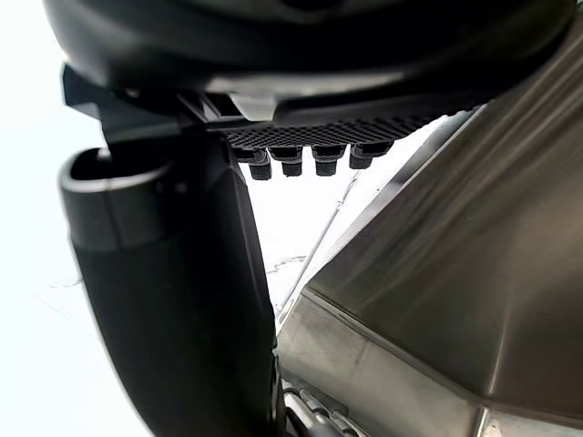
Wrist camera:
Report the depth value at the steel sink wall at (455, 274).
9.5 in

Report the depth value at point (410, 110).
2.4 in

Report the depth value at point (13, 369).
12.1 in

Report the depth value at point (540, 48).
1.9 in

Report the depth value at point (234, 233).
2.4 in

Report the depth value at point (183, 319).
2.0 in

